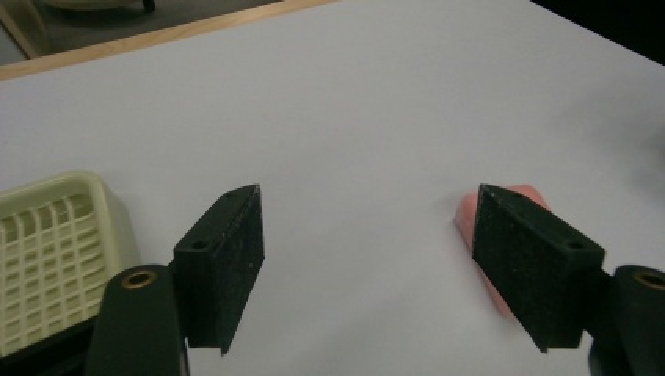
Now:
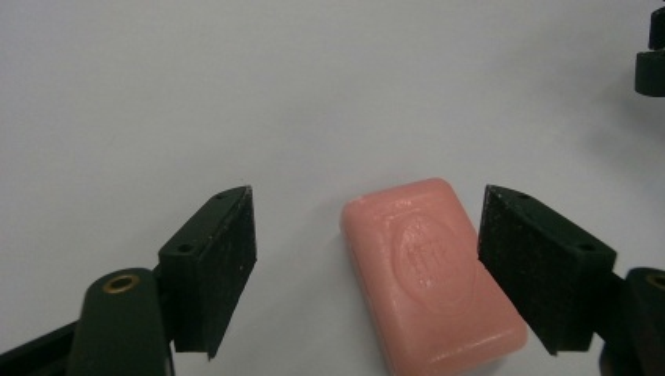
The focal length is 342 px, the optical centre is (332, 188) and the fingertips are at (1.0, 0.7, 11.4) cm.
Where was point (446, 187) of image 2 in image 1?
[534, 192]
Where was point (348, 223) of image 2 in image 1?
[469, 207]
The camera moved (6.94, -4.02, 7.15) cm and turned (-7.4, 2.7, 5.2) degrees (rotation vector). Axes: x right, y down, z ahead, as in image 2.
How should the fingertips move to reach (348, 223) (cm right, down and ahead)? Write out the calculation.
Same point in image 1: (469, 207)
Lens distortion: small
With the camera's turn undone = (469, 207) rotated by (7.4, -2.7, -5.2) degrees = (450, 151)
Shift in x = 450 - 348 = 102 px
Pixels from centre = 450 - 332 = 118 px
Depth = (focal length * move right - pixels from centre * move ahead) / shift = (342 * 6.94 - 118 * 7.15) / 102 = (2373.48 - 843.7) / 102 = 1529.78 / 102 = 15.0 cm
Right of the camera = (x - centre x) * depth / focal length = (348 - 332) * 15.0 / 342 = 0.7 cm
Down from the camera = (y - centre y) * depth / focal length = (223 - 188) * 15.0 / 342 = 1.5 cm
Offset = (right, down, depth) - fingertips = (0.7, 1.5, 15.0) - (1.0, 0.7, 11.4) = (-0.3, 0.8, 3.6) cm
Between the fingers? no
